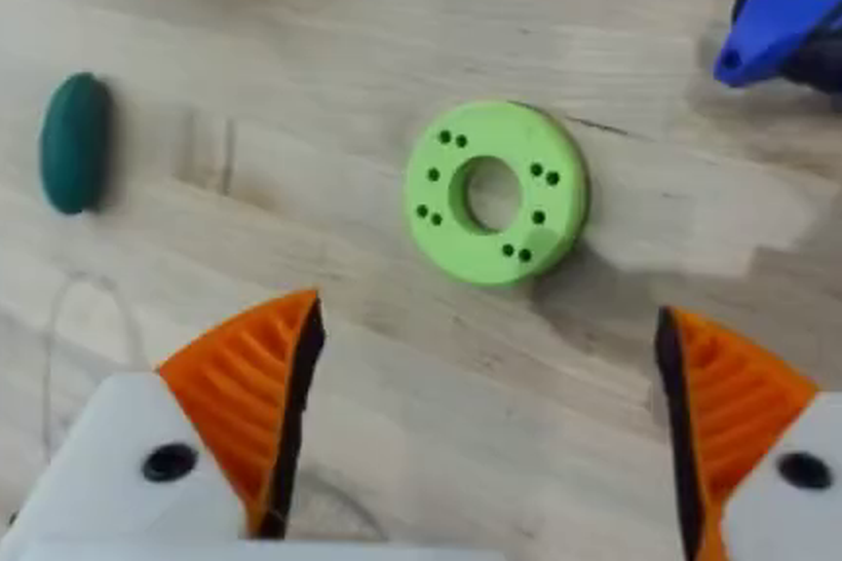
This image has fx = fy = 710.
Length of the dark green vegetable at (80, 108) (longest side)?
86 mm
